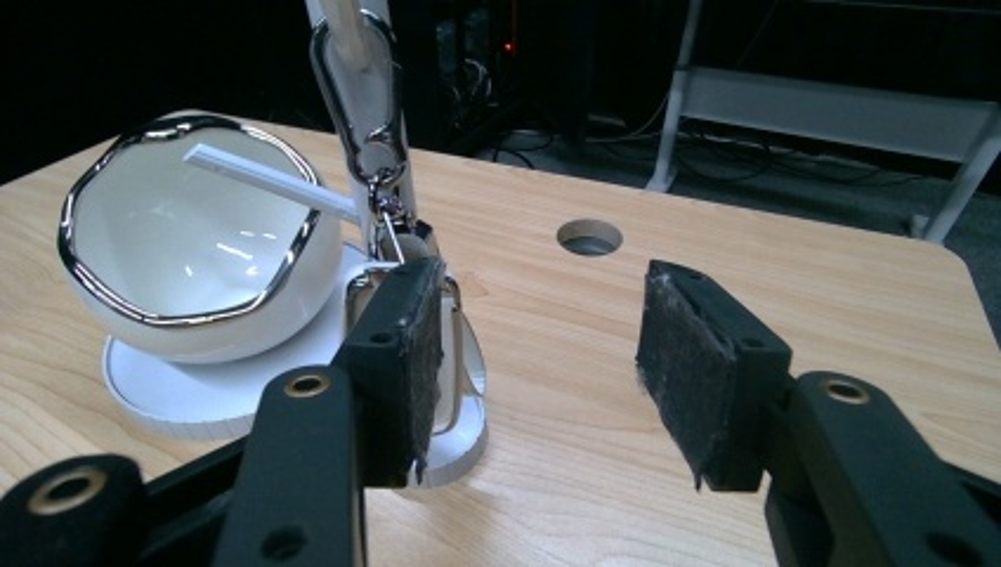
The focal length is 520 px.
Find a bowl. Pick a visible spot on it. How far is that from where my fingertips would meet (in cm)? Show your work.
Where the fingertips would meet: pixel (540, 313), depth ≈ 11.2 cm
Bowl: pixel (204, 258), depth ≈ 31.2 cm
Ahead = object depth - fingertip depth = 31.2 - 11.2 = 20.0 cm
Right of the fingertips ≈ -18.9 cm
Down from the fingertips ≈ -2.1 cm
Total distance = √(ahead² + right² + down²) = √(20.0² + (-18.9)² + (-2.1)²) = 27.6 cm
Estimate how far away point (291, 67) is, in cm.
143.7
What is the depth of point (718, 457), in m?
0.077
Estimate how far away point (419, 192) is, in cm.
45.5
